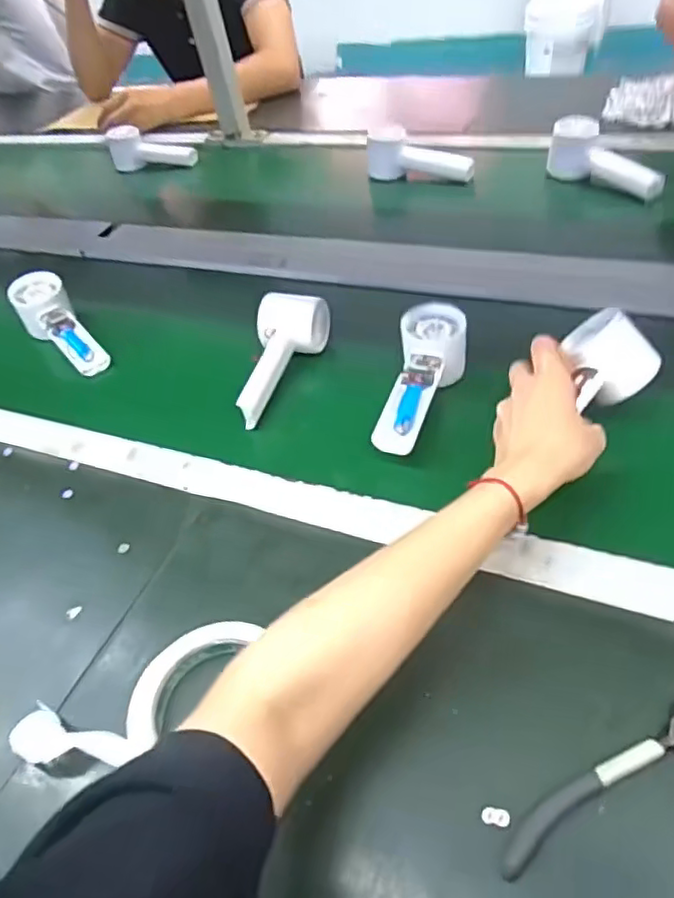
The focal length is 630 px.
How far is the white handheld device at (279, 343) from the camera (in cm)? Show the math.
Edge pixels: (284, 293), (252, 430)
True span ~ 13.8 cm
Apparent span = sqrt((284 - 252)**2 + (430 - 293)**2) = 141 px
Depth = focal length * true span / apparent span = 630 * 13.8 / 141 = 61.7 cm
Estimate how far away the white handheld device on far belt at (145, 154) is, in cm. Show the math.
Edge pixels: (110, 157), (196, 150)
True span ~ 14.8 cm
Apparent span = sqrt((196 - 110)**2 + (157 - 150)**2) = 86 px
Depth = focal length * true span / apparent span = 630 * 14.8 / 86 = 108.4 cm
